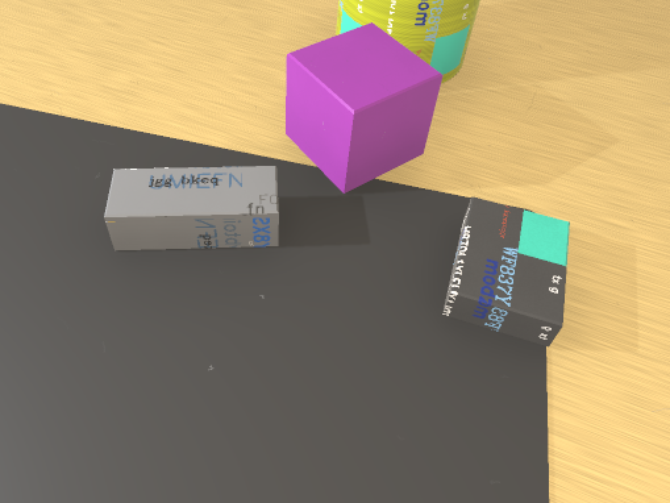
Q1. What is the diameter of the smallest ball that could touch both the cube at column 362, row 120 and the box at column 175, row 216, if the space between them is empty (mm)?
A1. 28 millimetres

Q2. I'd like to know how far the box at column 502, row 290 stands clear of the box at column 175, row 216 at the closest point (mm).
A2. 71 millimetres

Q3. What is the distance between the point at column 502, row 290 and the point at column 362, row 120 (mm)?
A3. 86 millimetres

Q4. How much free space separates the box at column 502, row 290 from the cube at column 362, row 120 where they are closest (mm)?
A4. 41 millimetres

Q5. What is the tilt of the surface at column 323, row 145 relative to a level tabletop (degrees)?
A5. 90 deg

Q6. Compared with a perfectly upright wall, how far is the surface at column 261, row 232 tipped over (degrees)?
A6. 0 deg

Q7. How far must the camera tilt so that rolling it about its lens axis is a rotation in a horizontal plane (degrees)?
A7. 38 deg

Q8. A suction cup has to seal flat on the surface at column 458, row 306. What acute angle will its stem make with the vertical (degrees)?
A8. 90 deg

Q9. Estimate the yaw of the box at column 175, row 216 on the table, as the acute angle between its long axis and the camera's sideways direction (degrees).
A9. 5 deg

